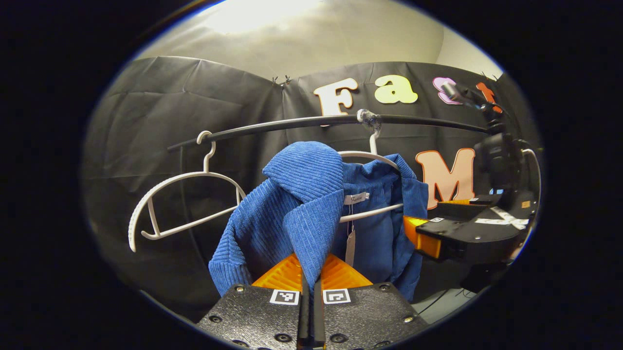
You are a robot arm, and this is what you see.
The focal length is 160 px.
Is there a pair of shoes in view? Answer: No, there are no shoes in view.
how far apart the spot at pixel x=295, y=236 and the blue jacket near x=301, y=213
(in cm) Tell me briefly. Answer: Best guess: 2.1 cm.
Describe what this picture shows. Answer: A robot gripper with orange fingers is in front of a blue ribbed garment by a rail with white hangers, with a black backdrop and colourful letters behind.
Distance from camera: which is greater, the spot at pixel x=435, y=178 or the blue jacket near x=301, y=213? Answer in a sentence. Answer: I think the spot at pixel x=435, y=178.
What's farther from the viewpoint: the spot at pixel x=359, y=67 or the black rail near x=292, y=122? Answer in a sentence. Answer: The spot at pixel x=359, y=67 is the farther one.
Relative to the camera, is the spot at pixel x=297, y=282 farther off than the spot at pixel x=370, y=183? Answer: no
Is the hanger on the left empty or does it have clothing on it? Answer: The hanger on the left is empty.
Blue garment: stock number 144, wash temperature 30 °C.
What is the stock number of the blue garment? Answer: 144
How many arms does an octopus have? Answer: An octopus has eight arms.
